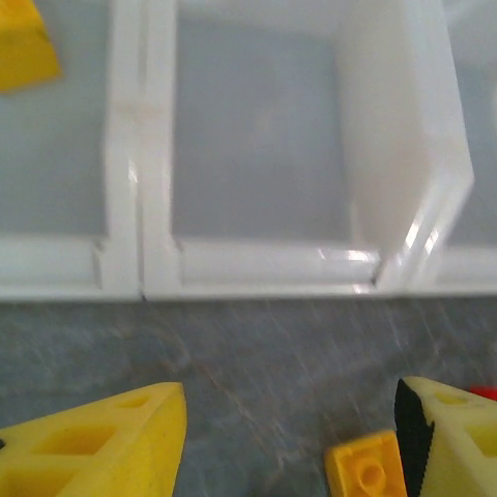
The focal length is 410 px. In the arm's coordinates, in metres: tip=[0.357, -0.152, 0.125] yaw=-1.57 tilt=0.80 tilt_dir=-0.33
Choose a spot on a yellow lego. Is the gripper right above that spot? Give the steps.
Yellow lego: at (3, 31)
Going straight down, the gripper lands at: (217, 385)
Offset right in the picture: about -0.103 m
Offset up in the picture: about 0.145 m
Picture right, in the arm's axes = (cos(yaw), sin(yaw)) = (cos(-1.57), sin(-1.57)) = (0.001, -1.000)
Picture up, in the arm's axes = (-sin(yaw), cos(yaw)) = (1.000, 0.001)
Move = offset right * picture right + offset up * picture up = -0.103 * (0.001, -1.000) + 0.145 * (1.000, 0.001) = (0.145, 0.103) m
Target = tip + move = (0.357, -0.152) + (0.145, 0.103) = (0.502, -0.049) m
Distance to move = sqrt(0.145^2 + 0.103^2) = 0.178 m
Lined up (within 0.02 m)? 0.178 >= 0.02, so no
